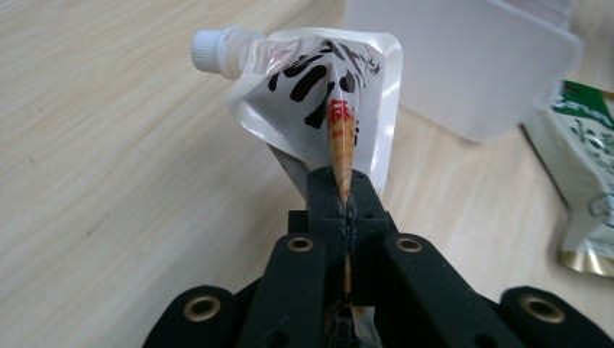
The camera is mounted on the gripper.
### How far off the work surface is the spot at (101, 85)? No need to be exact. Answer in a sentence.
Measured up from the work surface, the spot at (101, 85) is at 0.00 m.

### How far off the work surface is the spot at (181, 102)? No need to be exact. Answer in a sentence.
The spot at (181, 102) is 0.00 m above the work surface.

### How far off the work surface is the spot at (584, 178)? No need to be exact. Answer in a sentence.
The spot at (584, 178) is 0.02 m above the work surface.

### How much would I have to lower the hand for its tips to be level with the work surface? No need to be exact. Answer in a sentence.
The tool tip's height over the work surface is 0.06 m.

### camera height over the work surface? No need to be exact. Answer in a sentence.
The camera is 0.16 m above the work surface.

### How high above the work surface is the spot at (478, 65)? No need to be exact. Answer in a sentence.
The spot at (478, 65) is 0.06 m above the work surface.

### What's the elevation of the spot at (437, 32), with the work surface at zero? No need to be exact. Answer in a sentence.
Relative to the work surface, the height of the spot at (437, 32) is 0.06 m.

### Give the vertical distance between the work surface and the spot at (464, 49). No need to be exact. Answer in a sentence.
The spot at (464, 49) is 0.06 m above the work surface.

